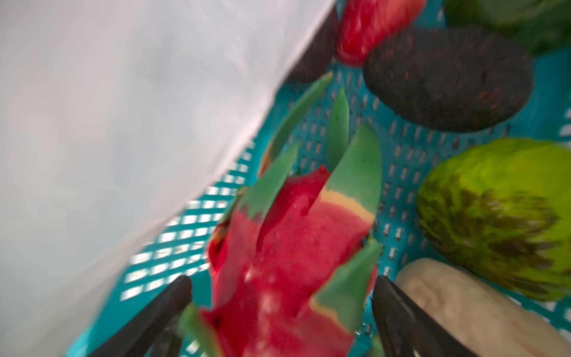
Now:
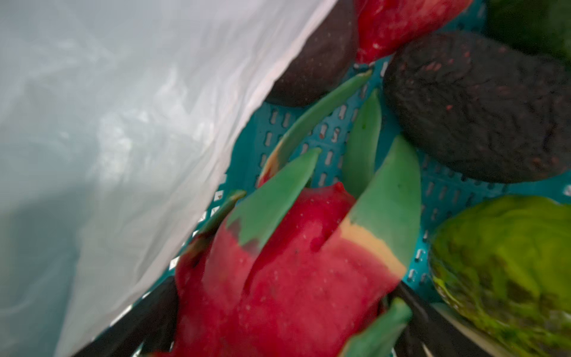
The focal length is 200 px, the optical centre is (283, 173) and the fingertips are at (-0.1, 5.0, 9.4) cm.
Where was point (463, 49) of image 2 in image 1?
[407, 36]
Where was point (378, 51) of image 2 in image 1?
[366, 55]
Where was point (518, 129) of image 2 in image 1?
[459, 76]
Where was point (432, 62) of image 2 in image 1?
[387, 50]
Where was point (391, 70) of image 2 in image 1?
[366, 63]
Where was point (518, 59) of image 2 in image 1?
[448, 32]
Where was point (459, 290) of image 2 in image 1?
[434, 220]
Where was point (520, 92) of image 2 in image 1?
[452, 53]
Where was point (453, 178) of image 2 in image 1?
[434, 142]
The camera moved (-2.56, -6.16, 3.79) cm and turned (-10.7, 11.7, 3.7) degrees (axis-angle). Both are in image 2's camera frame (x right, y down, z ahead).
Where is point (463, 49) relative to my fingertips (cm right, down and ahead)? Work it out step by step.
Same point in image 1: (407, 36)
Lens distortion: small
Without the rotation = (407, 36) rotated by (10.7, -11.7, -3.7) degrees = (360, -16)
Parallax in x = 360 - 463 = -103 px
Pixels from centre = 360 - 283 = 77 px
Depth = (focal length * move right - pixels from centre * move ahead) / parallax = (200 * (-2.56) - 77 * 3.79) / (-103) = (-512 - 291.83) / (-103) = -803.83 / (-103) = 7.8 cm
Right of the camera ≈ 7.1 cm
Down from the camera ≈ -4.5 cm
From the fingertips = (right, down, depth) - fingertips = (7.1, -4.5, 7.8) - (-0.1, 5.0, 9.4) = (7.2, -9.5, -1.6) cm
Between the fingers? no
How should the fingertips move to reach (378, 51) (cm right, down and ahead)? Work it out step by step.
Same point in image 1: (366, 55)
Lens distortion: small
Without the rotation = (366, 55) rotated by (10.7, -11.7, -3.7) degrees = (320, 3)
Parallax in x = 320 - 378 = -58 px
Pixels from centre = 320 - 283 = 37 px
Depth = (focal length * move right - pixels from centre * move ahead) / parallax = (200 * (-2.56) - 37 * 3.79) / (-58) = (-512 - 140.23) / (-58) = -652.23 / (-58) = 11.2 cm
Right of the camera ≈ 5.3 cm
Down from the camera ≈ -6.4 cm
From the fingertips = (right, down, depth) - fingertips = (5.3, -6.4, 11.2) - (-0.1, 5.0, 9.4) = (5.4, -11.4, 1.8) cm
Between the fingers? no
